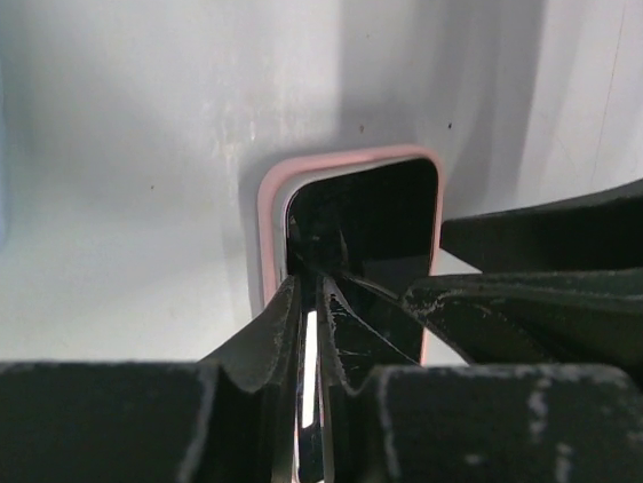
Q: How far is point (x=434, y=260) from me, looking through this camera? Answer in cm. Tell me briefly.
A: About 20cm from the camera.
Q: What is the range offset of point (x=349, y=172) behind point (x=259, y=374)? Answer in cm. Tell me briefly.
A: My estimate is 9cm.
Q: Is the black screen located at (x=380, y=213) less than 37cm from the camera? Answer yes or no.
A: yes
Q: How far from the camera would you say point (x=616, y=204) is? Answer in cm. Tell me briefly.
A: I'd say 17cm.
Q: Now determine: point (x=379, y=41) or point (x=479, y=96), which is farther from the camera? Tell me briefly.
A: Farther: point (x=479, y=96)
